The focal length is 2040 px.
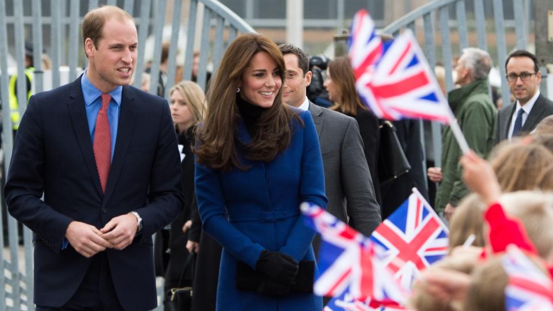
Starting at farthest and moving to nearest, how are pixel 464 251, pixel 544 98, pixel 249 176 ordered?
pixel 544 98 → pixel 249 176 → pixel 464 251

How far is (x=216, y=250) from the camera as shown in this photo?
34.1 feet

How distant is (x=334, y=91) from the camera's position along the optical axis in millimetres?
12914

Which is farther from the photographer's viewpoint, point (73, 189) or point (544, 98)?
point (544, 98)

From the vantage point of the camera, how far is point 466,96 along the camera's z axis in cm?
1497

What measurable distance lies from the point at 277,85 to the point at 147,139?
648 millimetres

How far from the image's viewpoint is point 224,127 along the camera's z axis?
8.26 meters

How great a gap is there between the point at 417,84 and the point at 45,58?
17.7 m

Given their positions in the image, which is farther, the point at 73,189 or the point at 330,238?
the point at 73,189

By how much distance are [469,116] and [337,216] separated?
17.8 ft

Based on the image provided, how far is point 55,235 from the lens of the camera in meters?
8.20

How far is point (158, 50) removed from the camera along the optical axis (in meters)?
14.0

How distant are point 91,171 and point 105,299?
525 mm

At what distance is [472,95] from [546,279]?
1115 cm

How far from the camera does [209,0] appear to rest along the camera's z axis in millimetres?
13820

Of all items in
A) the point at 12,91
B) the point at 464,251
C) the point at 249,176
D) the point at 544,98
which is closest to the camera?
the point at 464,251

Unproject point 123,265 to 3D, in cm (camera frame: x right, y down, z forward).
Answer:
(-63, 45, 841)

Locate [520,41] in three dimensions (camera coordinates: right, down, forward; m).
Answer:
(1.73, -0.81, 14.48)

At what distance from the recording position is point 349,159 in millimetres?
9406

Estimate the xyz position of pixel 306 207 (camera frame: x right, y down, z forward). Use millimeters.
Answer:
(73, 128, 5023)

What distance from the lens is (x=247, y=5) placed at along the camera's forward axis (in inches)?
2156

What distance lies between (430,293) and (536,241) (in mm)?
302

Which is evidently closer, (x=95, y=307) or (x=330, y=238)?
(x=330, y=238)
